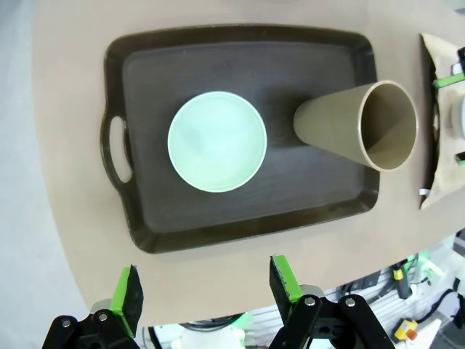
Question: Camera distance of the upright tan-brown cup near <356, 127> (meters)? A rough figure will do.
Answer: ~0.20 m

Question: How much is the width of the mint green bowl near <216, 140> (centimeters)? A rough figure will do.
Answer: ~11 cm

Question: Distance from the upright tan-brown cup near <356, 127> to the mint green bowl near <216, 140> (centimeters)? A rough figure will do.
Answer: ~19 cm

